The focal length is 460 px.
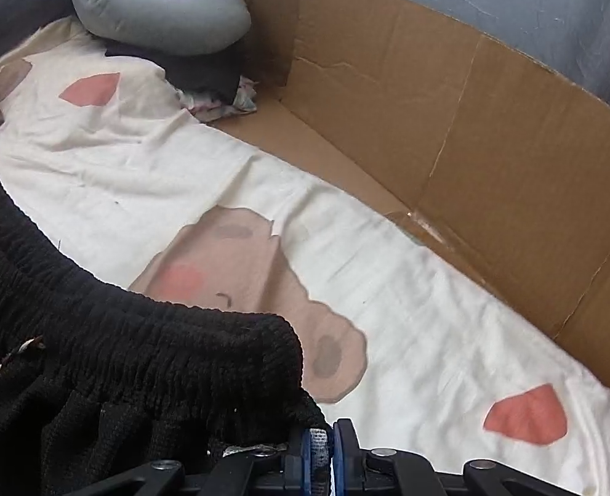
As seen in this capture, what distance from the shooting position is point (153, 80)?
51.4 centimetres

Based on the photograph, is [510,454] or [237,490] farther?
[510,454]

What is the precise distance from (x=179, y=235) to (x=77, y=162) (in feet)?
0.552

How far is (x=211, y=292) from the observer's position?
33.5 cm

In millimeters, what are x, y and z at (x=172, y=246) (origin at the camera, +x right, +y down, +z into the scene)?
(-107, -3, 362)

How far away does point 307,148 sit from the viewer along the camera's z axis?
57.8 cm

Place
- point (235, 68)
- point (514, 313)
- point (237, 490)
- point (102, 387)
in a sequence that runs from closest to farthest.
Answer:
1. point (237, 490)
2. point (102, 387)
3. point (514, 313)
4. point (235, 68)

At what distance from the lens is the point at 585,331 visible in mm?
348

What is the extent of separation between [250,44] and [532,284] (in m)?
0.538

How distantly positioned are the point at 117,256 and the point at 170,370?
243 millimetres

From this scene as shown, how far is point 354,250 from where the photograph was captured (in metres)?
0.404

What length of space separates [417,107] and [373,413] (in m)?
0.331

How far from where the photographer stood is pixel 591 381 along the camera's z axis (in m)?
0.323

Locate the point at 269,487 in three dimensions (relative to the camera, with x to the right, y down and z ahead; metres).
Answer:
(-0.007, 0.047, 0.082)

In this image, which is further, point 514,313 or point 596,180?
point 514,313

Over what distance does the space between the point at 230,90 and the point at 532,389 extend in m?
0.507

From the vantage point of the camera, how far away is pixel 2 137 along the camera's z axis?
1.459ft

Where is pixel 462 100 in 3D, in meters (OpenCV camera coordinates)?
(0.151, -0.149, 0.419)

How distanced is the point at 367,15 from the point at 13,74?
465mm

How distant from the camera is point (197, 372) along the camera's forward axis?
135 millimetres

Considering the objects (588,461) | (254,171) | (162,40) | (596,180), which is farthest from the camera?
(162,40)

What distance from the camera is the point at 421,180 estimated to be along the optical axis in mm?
490
